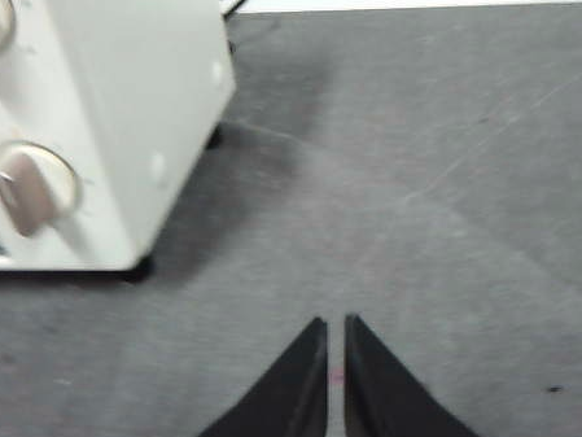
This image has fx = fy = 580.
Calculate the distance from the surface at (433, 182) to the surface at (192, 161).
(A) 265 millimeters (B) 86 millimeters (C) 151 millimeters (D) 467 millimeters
(C) 151 millimeters
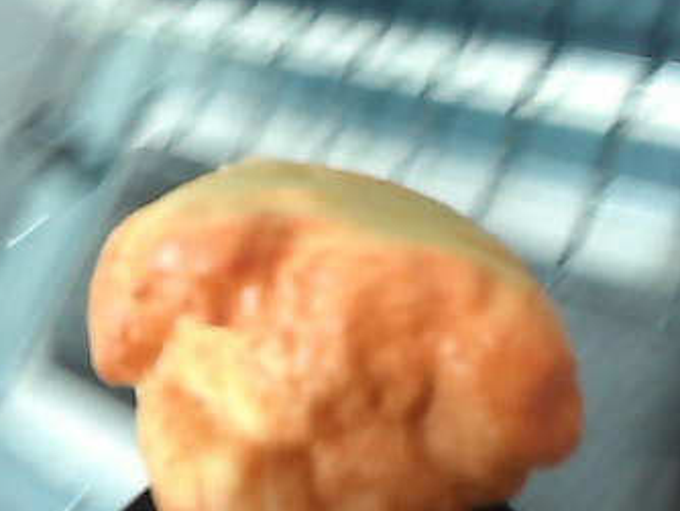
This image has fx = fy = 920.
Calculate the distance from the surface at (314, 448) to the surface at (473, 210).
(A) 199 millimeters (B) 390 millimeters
(A) 199 millimeters
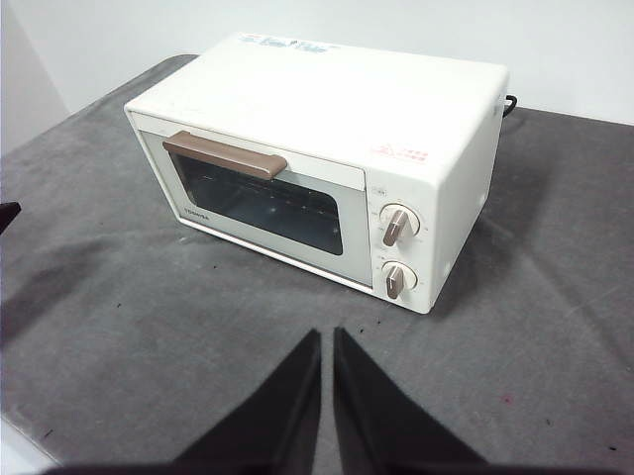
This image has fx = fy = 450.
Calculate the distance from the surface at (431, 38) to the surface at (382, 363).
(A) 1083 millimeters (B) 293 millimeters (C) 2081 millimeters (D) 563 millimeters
(D) 563 millimeters
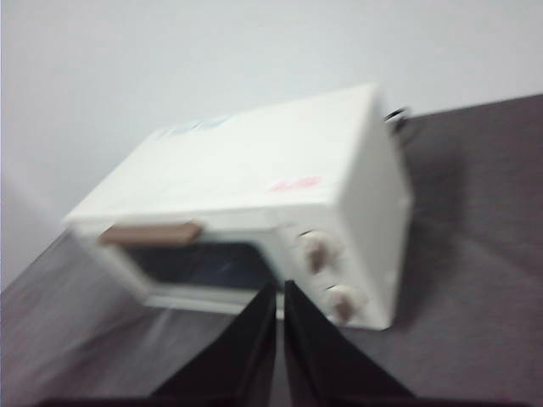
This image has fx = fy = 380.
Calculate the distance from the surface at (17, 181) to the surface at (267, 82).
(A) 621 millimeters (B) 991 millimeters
(B) 991 millimeters
